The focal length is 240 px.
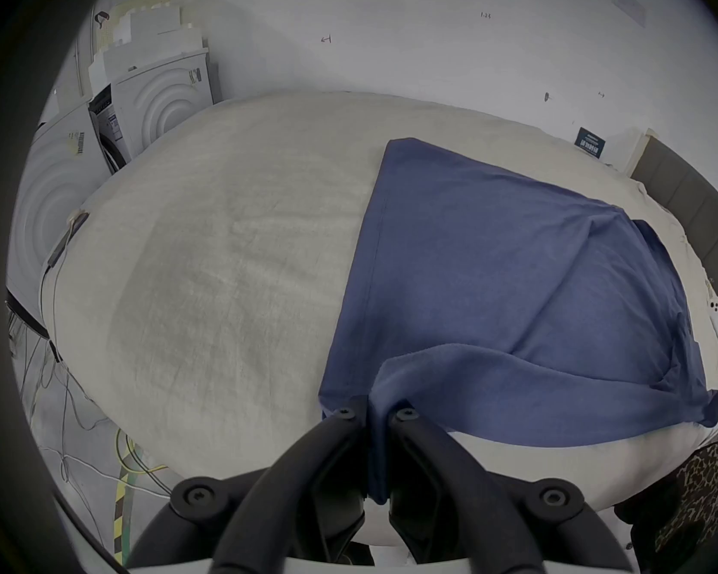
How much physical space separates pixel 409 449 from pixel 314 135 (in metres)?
0.496

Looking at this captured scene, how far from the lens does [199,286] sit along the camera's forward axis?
0.200m

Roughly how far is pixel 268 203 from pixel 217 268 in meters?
0.106

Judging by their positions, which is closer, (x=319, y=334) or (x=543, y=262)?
(x=319, y=334)

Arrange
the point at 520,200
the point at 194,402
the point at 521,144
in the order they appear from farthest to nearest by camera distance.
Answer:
the point at 521,144 > the point at 520,200 > the point at 194,402

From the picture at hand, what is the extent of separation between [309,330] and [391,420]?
4.22 inches

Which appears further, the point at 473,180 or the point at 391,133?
the point at 391,133

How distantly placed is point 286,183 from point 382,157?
0.502 ft

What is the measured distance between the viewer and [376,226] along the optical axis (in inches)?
9.64

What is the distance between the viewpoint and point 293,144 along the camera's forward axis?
0.381 meters

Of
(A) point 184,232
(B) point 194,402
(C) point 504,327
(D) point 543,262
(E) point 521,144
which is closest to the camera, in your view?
(B) point 194,402

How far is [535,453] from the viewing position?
117mm

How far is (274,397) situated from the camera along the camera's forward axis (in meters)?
0.147

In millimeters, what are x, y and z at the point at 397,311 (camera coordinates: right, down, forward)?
(29, 19, 186)

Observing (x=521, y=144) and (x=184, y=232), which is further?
(x=521, y=144)

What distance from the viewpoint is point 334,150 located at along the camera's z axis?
1.181 ft

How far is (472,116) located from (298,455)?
3.048ft

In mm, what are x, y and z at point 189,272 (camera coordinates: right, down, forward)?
(-172, -15, 210)

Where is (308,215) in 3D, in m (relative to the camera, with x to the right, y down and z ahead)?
(-0.056, -0.078, 0.256)

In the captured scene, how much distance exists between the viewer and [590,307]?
0.188 metres

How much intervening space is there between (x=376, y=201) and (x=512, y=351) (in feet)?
0.694

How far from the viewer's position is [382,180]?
11.77 inches

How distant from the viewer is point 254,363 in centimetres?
16.0
